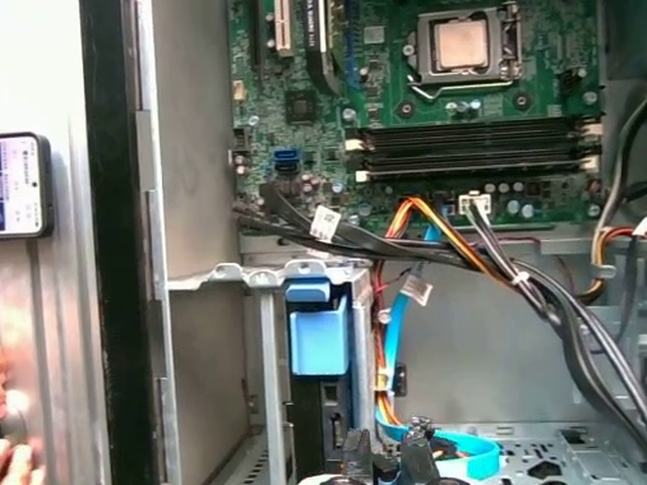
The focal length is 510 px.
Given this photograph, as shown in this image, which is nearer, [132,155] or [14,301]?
[132,155]

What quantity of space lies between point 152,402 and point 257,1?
0.266m

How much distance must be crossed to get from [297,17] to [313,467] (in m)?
0.282

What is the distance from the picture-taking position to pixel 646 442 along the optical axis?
21.0 cm

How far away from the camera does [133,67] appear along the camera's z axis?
204 mm

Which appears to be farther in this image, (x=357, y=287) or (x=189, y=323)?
(x=189, y=323)

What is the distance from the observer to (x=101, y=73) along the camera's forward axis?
203 mm

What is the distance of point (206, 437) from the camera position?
284mm

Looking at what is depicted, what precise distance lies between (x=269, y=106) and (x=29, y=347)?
269mm

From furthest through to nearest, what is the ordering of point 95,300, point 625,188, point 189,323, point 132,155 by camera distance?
point 95,300 → point 625,188 → point 189,323 → point 132,155

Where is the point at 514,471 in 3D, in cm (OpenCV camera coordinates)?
(11.8, 14.2, 30.0)

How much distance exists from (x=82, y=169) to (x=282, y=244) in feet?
0.547

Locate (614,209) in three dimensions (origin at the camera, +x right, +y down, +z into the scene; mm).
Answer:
(183, -21, 305)

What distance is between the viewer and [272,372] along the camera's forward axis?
214mm

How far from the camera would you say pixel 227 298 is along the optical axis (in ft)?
1.120

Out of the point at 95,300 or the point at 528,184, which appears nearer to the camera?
the point at 528,184

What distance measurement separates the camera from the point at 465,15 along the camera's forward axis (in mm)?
324

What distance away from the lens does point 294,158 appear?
34.3 centimetres

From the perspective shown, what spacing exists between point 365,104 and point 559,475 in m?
0.263

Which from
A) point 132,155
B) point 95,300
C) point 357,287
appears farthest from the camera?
point 95,300

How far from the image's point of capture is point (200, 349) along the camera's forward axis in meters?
0.293

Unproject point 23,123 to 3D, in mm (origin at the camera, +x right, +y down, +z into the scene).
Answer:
(-231, -92, 404)

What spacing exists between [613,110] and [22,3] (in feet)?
1.443
